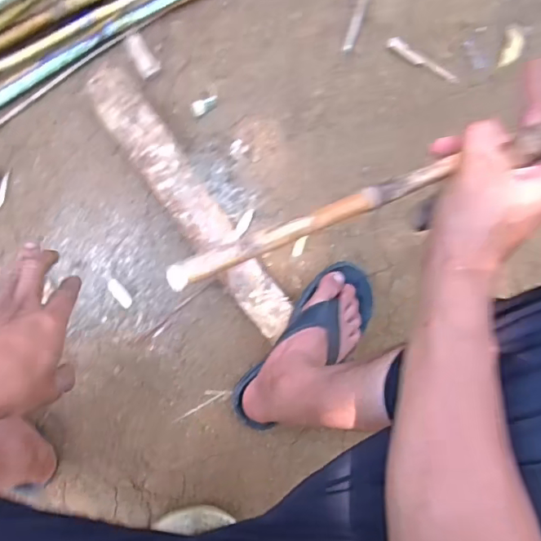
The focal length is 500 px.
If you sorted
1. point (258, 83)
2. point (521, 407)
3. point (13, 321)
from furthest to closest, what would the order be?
point (258, 83) > point (521, 407) > point (13, 321)

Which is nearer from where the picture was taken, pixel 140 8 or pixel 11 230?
pixel 11 230

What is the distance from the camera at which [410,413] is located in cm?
36.3

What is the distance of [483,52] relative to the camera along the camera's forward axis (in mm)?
987

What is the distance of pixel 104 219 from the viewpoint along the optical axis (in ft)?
2.457

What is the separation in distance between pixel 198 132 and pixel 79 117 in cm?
18.3

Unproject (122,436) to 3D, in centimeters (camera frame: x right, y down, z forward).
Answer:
(-22.6, 25.4, 70.7)

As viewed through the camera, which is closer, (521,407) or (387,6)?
(521,407)

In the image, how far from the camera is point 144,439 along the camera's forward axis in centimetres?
71.8

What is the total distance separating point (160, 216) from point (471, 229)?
51.8 cm

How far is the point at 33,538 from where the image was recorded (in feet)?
1.174

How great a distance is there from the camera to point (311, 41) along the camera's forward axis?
879 millimetres

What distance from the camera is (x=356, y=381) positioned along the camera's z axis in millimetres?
555

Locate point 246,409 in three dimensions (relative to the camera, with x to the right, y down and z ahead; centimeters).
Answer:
(-3.9, 20.0, 69.6)

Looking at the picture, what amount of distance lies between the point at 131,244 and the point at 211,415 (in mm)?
292

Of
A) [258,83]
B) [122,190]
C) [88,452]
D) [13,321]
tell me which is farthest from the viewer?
[258,83]

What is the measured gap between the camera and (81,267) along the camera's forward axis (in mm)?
727

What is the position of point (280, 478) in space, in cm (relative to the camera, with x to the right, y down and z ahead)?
(0.9, 32.8, 76.2)

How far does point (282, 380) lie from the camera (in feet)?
2.099

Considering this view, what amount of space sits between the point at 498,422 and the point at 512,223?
0.422 feet

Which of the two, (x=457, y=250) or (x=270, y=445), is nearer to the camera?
(x=457, y=250)

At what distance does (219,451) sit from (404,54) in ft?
2.366

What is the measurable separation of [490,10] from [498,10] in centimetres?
1.4
